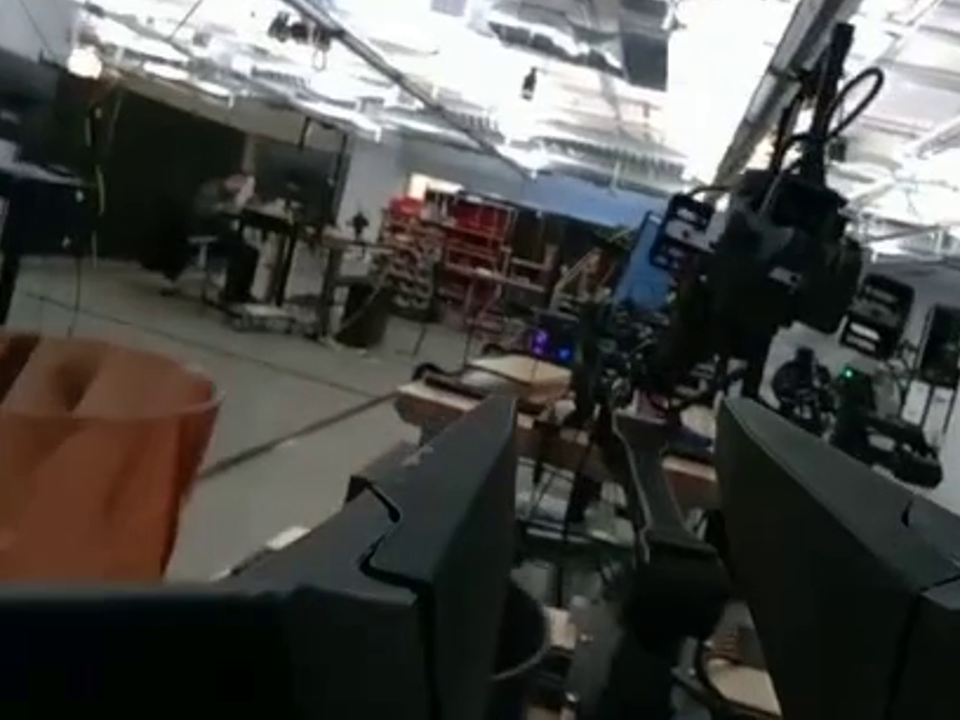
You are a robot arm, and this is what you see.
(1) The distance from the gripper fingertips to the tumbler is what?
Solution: The gap is 164 mm.
